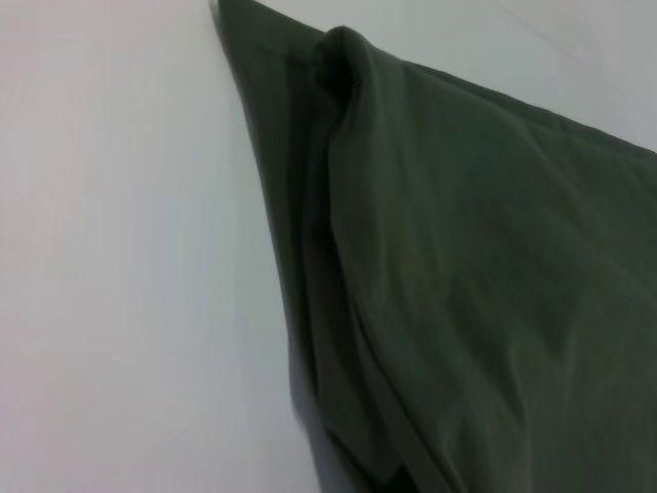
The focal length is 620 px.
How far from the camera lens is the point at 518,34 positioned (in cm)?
43.4

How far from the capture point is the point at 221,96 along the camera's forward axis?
9.29 inches

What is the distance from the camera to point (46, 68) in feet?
0.636

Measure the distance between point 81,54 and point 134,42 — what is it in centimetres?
2.2

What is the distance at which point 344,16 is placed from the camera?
306mm

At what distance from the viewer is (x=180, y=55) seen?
0.756 ft

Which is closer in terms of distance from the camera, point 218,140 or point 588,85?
point 218,140

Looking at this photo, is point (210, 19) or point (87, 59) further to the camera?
point (210, 19)

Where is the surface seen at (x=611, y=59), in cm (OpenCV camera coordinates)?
(24.6, -16.3, 53.6)

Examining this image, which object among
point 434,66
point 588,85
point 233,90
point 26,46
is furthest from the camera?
point 588,85

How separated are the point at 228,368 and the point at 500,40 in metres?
0.313

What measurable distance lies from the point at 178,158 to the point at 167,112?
0.70 inches

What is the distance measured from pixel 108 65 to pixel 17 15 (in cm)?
2.9

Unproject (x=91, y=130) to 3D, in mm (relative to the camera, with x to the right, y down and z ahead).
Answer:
(-71, -37, 195)

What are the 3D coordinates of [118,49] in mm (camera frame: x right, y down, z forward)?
(-69, -68, 214)

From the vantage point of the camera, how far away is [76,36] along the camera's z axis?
20.5 cm

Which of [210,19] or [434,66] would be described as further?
[434,66]

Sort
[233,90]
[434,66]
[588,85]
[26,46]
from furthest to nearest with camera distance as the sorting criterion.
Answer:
[588,85], [434,66], [233,90], [26,46]

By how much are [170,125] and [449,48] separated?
0.206 meters

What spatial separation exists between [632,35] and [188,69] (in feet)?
1.742

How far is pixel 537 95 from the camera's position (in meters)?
0.413

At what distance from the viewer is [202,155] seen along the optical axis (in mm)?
219

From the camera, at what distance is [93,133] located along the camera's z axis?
0.642 ft
